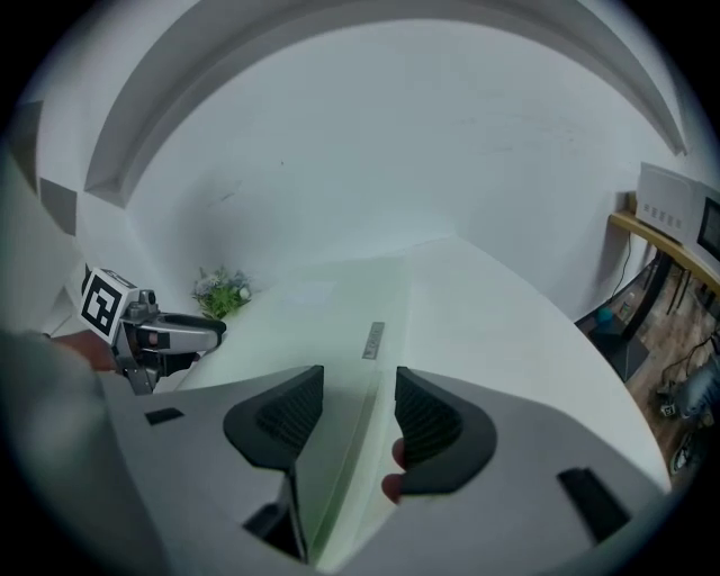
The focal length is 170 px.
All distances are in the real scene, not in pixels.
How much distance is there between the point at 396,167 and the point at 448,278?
0.258m

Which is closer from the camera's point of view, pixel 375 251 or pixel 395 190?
pixel 395 190

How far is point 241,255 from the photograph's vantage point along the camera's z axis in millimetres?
422

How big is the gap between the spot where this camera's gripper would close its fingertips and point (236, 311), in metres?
0.475

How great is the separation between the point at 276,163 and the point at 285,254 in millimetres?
224

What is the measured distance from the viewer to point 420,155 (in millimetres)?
303

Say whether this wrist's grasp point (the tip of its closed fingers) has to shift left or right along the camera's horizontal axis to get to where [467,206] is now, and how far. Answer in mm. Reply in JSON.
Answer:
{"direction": "right", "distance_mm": 265}

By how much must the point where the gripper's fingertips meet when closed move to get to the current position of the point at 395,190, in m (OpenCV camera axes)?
(0.083, -0.262, 0.238)

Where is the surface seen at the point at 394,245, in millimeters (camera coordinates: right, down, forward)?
(82, -97, 410)

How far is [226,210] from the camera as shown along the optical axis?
0.357 metres

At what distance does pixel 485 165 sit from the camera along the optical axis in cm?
29.9

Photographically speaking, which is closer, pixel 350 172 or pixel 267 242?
pixel 350 172

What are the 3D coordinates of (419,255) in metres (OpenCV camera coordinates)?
(0.124, -0.062, 0.351)

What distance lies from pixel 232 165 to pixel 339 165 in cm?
26.8

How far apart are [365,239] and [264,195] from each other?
10.46 inches

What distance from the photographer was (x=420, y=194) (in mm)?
346

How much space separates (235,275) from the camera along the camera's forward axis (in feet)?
1.410

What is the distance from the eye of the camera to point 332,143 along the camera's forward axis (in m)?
0.293

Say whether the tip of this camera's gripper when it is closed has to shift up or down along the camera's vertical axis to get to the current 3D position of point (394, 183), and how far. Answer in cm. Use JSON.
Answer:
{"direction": "up", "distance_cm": 27.5}

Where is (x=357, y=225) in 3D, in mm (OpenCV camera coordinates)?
(-10, -140, 386)

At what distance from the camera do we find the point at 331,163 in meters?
0.316

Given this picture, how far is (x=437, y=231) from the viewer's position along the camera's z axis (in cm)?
38.8

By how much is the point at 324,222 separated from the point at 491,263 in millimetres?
358

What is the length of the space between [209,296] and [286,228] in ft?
0.952
